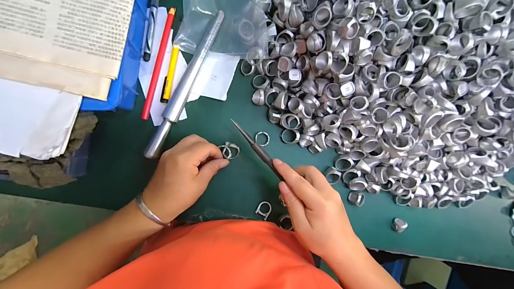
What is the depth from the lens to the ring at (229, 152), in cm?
32.9
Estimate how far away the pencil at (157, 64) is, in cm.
31.7
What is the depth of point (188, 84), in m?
0.307
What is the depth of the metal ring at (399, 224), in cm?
38.2
